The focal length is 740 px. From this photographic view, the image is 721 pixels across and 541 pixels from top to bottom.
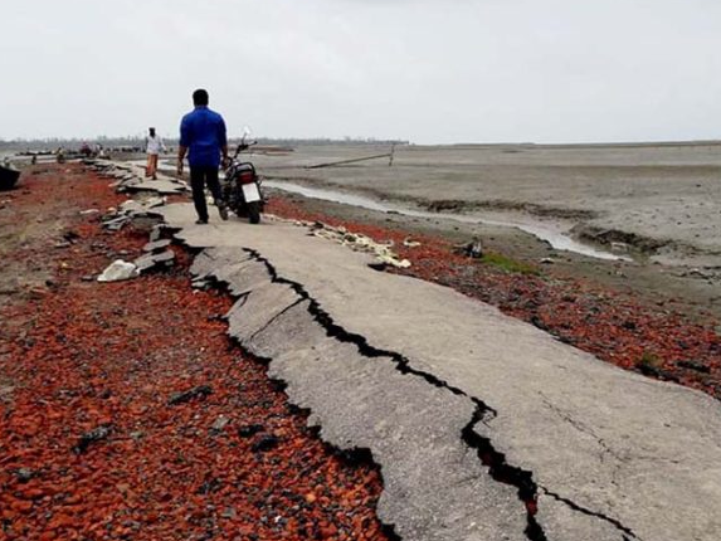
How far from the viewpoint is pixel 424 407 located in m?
4.63

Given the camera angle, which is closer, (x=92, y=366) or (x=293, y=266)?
(x=92, y=366)

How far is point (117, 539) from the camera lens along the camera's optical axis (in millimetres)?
3893

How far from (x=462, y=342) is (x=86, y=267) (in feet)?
20.1

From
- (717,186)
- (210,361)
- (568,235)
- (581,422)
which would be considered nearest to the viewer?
(581,422)

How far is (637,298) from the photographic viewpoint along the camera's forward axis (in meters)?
10.5

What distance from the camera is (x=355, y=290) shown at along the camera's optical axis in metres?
7.80

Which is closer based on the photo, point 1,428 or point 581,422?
point 581,422

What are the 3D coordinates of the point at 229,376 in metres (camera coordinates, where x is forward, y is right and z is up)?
(5.91, -1.01, -0.83)

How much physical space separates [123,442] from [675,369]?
4821mm

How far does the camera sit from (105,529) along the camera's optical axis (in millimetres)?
3984

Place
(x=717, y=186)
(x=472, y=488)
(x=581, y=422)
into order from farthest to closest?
(x=717, y=186)
(x=581, y=422)
(x=472, y=488)

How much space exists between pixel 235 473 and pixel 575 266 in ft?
33.4

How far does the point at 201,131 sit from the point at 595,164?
41857mm

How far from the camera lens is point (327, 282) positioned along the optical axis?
7.99 m

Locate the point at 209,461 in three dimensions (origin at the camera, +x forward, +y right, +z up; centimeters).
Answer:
(461, -91, -116)

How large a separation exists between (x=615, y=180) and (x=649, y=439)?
2845 centimetres

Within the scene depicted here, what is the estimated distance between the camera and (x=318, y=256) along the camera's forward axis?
974cm

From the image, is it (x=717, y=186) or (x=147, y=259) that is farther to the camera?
(x=717, y=186)

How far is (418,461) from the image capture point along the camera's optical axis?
402cm

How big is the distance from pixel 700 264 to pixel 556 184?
55.4ft

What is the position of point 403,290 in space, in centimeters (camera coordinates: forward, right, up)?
(819, 48, -22)

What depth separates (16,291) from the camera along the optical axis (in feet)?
29.0
